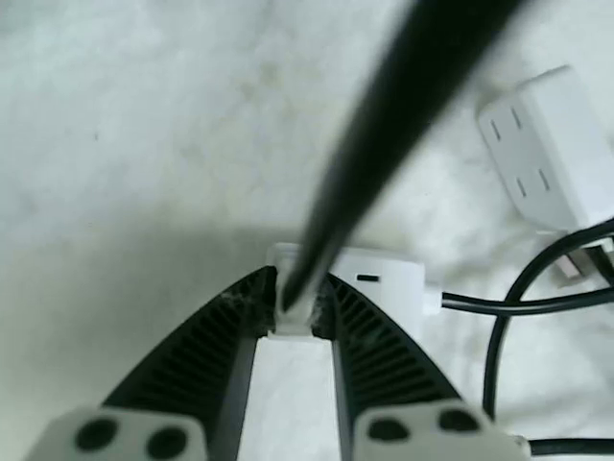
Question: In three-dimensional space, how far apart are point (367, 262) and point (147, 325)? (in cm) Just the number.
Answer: 6.8

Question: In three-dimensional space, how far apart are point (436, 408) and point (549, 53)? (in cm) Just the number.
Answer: 11.9

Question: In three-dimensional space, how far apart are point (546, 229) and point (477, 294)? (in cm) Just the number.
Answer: 2.9

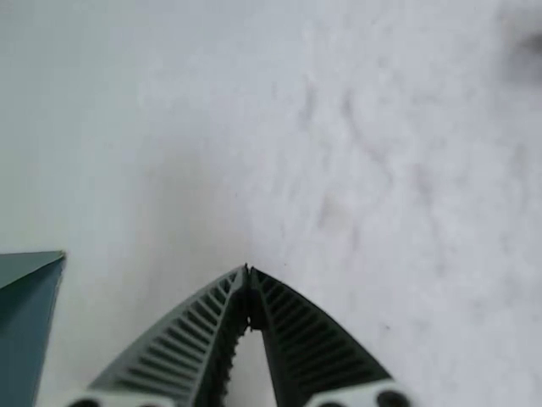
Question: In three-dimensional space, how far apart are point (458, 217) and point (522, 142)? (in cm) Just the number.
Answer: 3.5

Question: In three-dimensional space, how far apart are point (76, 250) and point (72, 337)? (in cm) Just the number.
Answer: 3.8

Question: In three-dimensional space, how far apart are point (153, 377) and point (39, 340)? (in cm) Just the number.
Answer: 12.0

